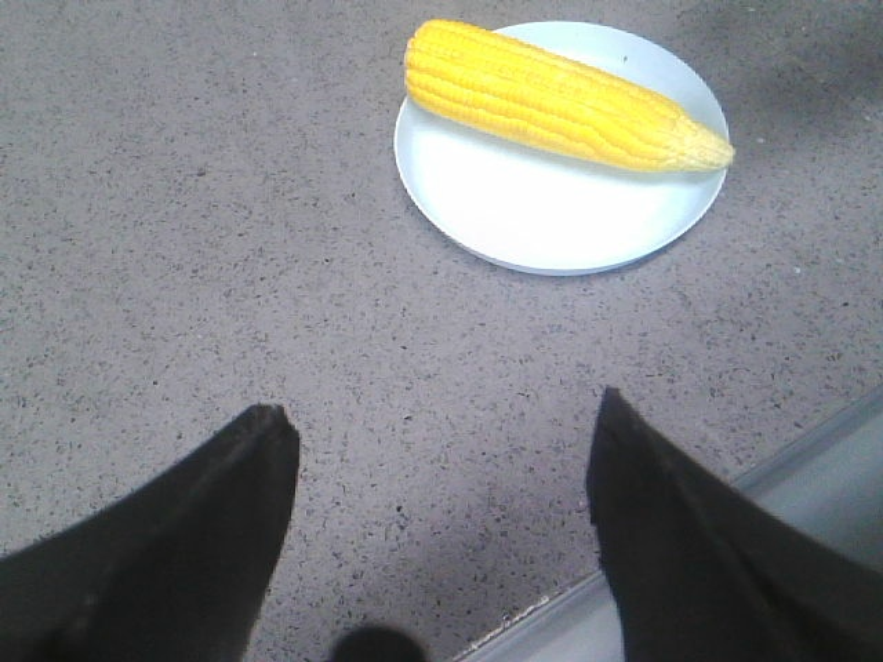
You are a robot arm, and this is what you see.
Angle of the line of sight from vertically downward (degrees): 28
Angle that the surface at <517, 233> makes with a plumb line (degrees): 83
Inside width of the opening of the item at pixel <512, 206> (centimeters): 17.6
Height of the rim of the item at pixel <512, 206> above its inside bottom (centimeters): 1.6
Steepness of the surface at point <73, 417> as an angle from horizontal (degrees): 0
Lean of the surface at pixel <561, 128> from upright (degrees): 17
